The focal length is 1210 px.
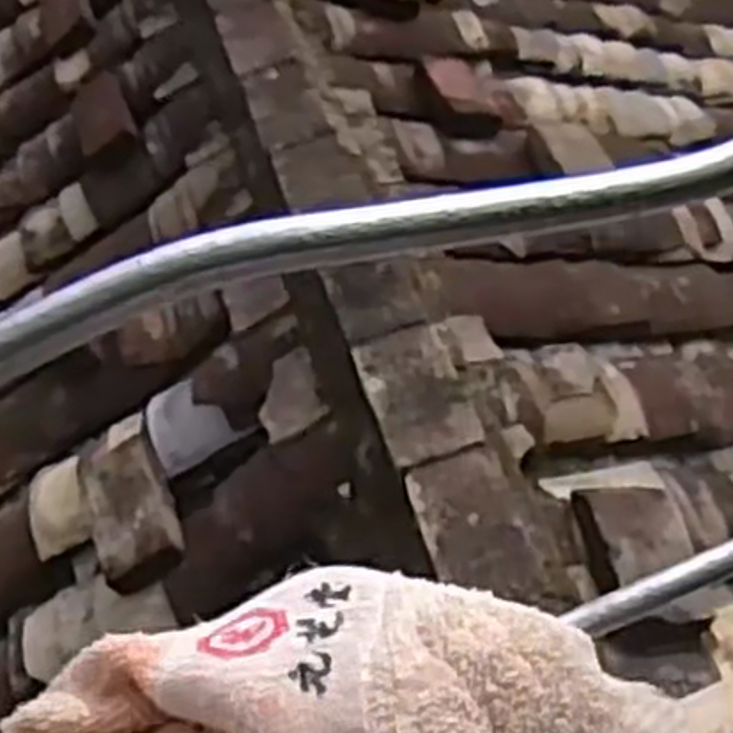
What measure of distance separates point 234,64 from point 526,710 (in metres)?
2.244

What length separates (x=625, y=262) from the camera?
2.387 meters

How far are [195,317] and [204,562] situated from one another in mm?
558

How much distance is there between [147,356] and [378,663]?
2072 mm

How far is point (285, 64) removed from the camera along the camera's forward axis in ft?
7.763

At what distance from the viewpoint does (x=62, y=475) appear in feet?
7.153

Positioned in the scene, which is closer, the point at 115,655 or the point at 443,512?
the point at 115,655

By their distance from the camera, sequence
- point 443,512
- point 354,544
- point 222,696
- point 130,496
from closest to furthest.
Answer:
point 222,696
point 443,512
point 354,544
point 130,496

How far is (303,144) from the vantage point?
6.958ft

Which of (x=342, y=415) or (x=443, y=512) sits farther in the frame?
(x=342, y=415)

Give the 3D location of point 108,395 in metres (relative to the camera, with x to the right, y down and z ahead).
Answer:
(-0.488, 0.057, 2.330)

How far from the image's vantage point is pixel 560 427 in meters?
1.862

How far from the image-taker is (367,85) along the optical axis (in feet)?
8.680

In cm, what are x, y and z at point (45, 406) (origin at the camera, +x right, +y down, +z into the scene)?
(-60.8, 7.8, 233.7)

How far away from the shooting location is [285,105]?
225.9 centimetres

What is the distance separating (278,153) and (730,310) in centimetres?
89.4

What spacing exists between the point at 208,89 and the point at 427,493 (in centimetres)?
130.2

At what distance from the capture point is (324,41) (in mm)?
2786

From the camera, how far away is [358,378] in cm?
175.1

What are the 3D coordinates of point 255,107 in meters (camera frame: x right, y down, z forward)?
(-0.204, -0.482, 2.307)

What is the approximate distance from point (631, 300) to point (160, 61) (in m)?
1.273

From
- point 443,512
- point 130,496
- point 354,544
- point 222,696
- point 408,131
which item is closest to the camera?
point 222,696
